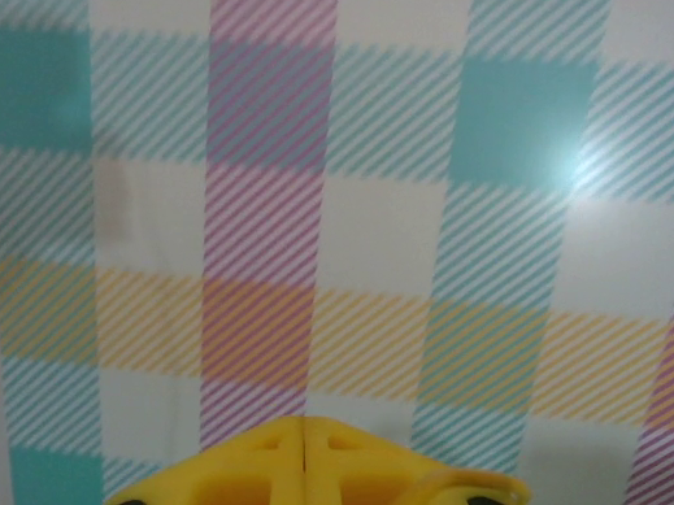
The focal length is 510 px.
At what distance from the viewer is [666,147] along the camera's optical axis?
35.9 cm

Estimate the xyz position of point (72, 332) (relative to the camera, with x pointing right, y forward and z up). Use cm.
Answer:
(-21.8, 40.4, -6.6)

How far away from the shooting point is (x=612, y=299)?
38.6 centimetres

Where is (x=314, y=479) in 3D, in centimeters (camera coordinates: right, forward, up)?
(-0.3, 6.8, -3.1)

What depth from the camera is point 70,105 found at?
1.183ft

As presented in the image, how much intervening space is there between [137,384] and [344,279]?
196 millimetres

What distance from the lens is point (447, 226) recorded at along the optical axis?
376mm

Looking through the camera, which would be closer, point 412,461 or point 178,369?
point 412,461

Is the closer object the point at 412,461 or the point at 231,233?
the point at 412,461

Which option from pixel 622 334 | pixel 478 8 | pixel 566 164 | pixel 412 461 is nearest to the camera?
pixel 412 461

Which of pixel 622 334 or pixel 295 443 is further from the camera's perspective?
pixel 622 334

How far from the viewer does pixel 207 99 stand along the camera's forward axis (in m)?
0.358

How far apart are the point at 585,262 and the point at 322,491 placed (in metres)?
0.363

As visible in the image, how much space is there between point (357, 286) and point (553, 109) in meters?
0.183

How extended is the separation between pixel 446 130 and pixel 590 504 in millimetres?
325

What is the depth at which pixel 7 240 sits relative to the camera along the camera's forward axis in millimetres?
385

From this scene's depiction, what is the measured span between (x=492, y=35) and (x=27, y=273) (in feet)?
1.278

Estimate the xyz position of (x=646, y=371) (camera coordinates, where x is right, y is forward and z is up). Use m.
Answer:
(0.232, 0.398, -0.090)

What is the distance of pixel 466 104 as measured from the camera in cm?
35.6

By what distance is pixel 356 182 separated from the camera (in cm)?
37.0

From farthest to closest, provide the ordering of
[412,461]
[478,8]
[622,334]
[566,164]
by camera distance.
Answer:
[622,334]
[566,164]
[478,8]
[412,461]

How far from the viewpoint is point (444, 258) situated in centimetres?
38.2

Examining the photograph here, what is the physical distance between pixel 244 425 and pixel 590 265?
0.966ft
